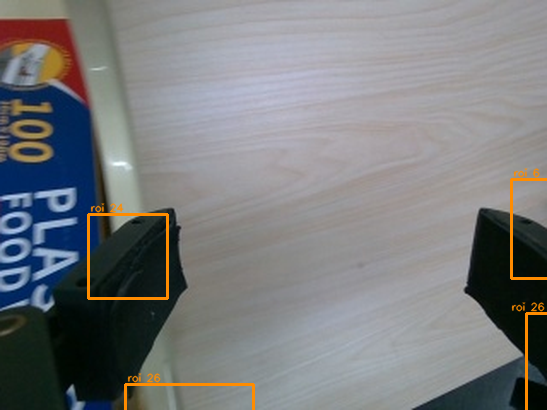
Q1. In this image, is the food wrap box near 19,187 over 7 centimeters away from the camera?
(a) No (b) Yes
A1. (b) Yes

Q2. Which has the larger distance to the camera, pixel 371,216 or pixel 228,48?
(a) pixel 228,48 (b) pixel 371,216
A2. (b) pixel 371,216

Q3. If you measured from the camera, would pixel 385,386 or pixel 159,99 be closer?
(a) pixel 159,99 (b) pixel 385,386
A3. (a) pixel 159,99

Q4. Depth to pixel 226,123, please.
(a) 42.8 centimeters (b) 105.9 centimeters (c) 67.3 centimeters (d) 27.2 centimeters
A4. (d) 27.2 centimeters

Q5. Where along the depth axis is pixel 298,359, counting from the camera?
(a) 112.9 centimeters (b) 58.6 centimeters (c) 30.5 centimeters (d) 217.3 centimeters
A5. (c) 30.5 centimeters

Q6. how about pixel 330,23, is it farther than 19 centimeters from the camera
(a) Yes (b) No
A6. (a) Yes

